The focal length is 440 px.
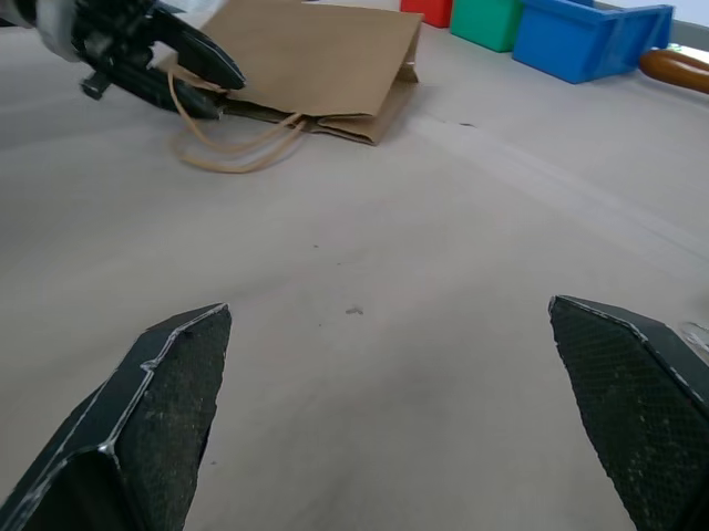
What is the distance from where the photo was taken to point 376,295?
202 millimetres

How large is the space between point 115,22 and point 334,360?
0.265 meters

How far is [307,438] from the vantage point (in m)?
0.148

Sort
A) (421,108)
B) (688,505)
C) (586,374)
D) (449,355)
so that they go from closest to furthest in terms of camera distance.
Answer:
(688,505), (586,374), (449,355), (421,108)

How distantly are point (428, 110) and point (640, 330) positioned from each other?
322 millimetres

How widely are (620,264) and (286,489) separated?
0.199 m

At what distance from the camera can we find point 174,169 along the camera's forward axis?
0.270m

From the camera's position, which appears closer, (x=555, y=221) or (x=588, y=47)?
(x=555, y=221)

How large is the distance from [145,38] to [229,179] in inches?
5.02

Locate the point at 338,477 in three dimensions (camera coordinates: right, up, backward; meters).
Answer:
(-0.003, -0.068, -0.140)

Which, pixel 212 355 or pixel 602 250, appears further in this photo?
pixel 602 250

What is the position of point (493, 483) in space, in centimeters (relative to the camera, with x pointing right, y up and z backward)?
(4.6, -7.0, -13.8)

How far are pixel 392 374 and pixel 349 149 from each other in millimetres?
182

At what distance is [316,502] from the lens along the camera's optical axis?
0.439 feet

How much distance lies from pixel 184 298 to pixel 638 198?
278 millimetres

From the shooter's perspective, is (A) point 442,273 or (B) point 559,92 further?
(B) point 559,92

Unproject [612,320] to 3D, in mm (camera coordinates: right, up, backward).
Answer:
(48, -10, -79)

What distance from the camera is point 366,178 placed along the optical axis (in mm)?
277

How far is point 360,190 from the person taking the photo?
0.876 ft

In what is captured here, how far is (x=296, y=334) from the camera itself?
0.183 meters

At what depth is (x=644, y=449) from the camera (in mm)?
70

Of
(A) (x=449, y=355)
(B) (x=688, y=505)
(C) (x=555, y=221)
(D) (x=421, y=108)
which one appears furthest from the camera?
(D) (x=421, y=108)

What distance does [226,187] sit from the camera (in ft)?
0.855
